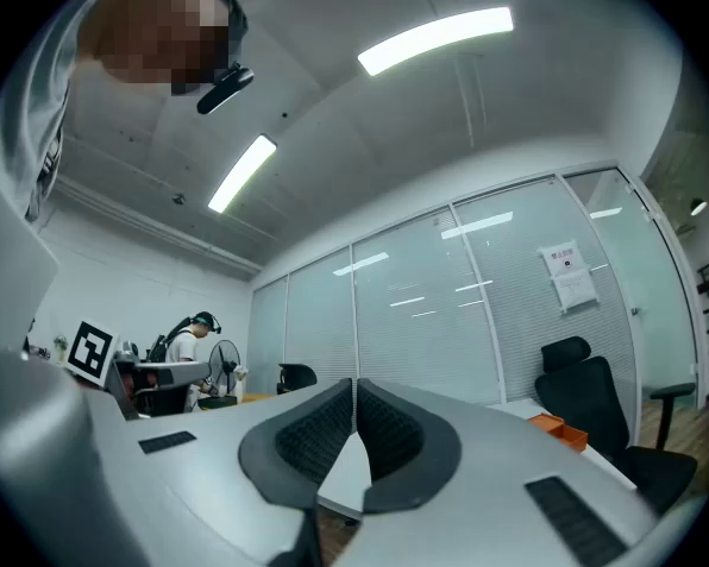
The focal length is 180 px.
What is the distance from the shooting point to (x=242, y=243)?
3.300 metres

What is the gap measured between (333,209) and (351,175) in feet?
2.106

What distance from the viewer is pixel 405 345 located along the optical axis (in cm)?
136.4

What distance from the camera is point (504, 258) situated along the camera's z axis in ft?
3.682

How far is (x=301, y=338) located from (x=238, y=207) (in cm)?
270.9

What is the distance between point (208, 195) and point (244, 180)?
1496 mm

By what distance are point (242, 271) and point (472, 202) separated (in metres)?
3.818

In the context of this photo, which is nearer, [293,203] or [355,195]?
[355,195]

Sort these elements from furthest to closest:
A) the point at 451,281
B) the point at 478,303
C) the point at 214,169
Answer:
1. the point at 214,169
2. the point at 451,281
3. the point at 478,303

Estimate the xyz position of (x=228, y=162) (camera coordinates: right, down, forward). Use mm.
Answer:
(-1785, -1752, 1976)

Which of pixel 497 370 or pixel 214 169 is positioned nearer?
pixel 497 370

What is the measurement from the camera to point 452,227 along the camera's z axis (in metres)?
1.433

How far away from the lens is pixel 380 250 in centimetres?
179.2

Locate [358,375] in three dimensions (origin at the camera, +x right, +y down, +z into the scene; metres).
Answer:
(0.038, 0.820, 1.493)

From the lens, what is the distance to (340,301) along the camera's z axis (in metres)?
1.869

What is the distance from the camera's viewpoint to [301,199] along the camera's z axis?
2850mm

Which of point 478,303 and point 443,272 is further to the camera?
point 443,272

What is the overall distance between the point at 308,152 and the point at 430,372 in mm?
2946

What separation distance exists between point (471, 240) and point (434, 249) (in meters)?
0.317

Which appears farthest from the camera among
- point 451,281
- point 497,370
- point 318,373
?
point 318,373

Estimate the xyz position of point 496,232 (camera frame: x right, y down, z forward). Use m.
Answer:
(1.147, -0.420, 1.205)

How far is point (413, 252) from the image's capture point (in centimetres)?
157.8

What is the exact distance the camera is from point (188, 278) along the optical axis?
2.343 m
